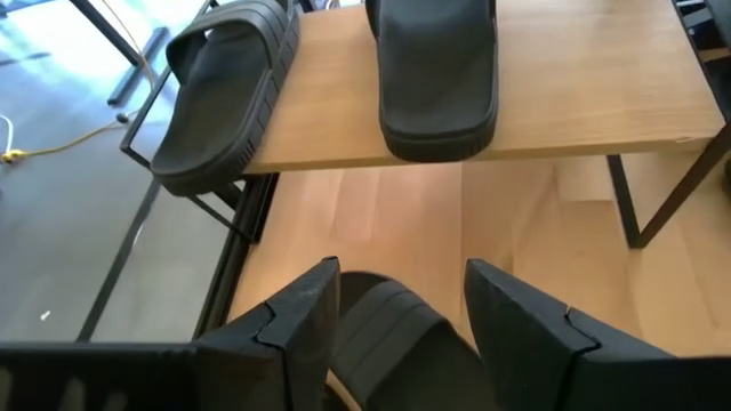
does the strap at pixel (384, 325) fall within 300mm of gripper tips yes
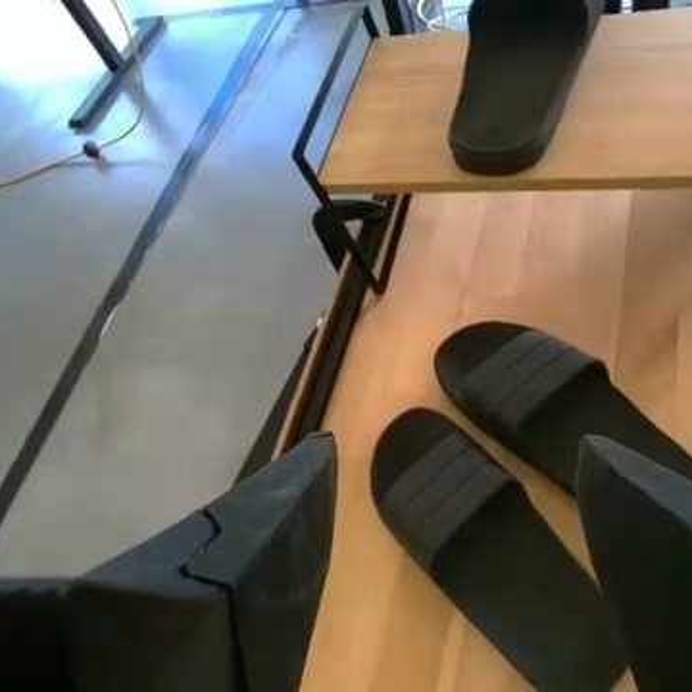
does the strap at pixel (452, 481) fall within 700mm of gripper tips yes
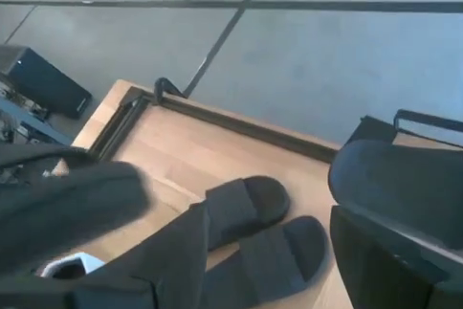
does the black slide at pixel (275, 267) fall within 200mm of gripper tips no
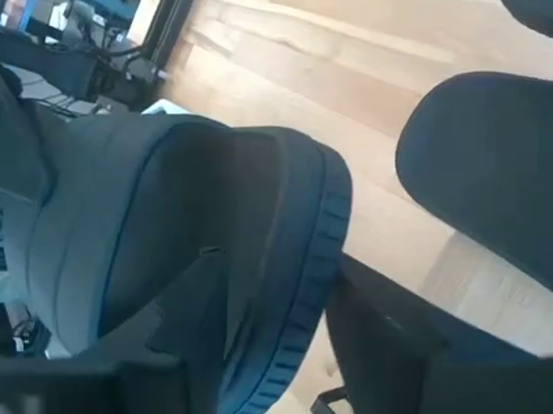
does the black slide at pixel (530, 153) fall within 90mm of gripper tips no
